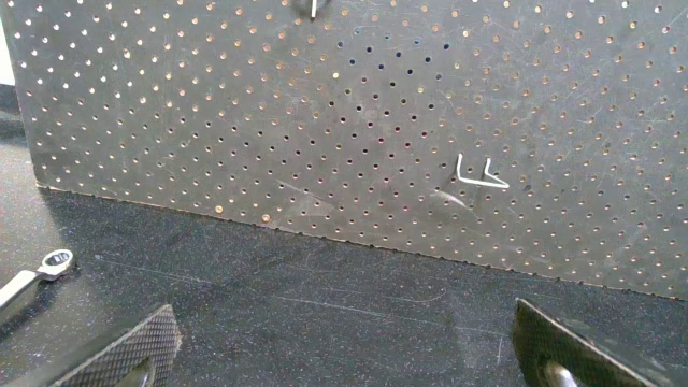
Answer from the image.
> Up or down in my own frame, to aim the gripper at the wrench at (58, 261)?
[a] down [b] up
a
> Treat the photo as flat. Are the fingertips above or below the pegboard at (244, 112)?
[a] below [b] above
a
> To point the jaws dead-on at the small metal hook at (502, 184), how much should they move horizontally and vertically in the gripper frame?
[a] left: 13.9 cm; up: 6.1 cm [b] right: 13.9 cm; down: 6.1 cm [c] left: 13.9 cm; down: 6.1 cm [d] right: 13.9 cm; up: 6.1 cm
b
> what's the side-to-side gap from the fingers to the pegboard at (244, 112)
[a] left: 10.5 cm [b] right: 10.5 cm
a
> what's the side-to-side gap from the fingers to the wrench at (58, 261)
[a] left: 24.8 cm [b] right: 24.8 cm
a
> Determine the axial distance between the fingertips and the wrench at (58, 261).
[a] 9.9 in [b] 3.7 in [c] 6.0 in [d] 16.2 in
c
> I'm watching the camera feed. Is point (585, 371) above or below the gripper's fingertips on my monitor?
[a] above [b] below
b
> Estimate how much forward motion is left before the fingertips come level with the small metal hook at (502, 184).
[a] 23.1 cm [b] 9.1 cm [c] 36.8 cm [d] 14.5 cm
a
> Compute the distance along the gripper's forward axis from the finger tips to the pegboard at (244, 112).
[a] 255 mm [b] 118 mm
a
